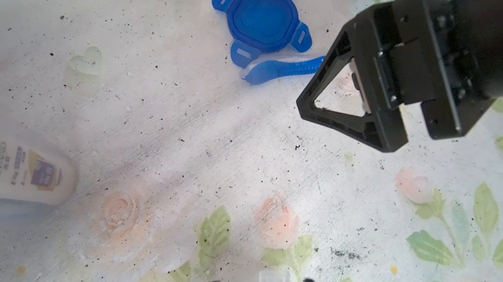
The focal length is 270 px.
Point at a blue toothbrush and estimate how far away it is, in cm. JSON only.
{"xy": [269, 69], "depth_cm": 30.5}
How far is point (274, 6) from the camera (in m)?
0.34
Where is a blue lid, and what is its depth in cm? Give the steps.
Pixel: (261, 11)
Opposite edges: (229, 29), (297, 12)
Size in pixels = sqrt((297 - 229)^2 + (29 - 12)^2) = 70 px
Real size: about 8.6 cm
Depth = focal length * real size / size in pixels = 270 * 8.6 / 70 = 33.2 cm
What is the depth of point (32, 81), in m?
0.28
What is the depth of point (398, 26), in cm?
12.4
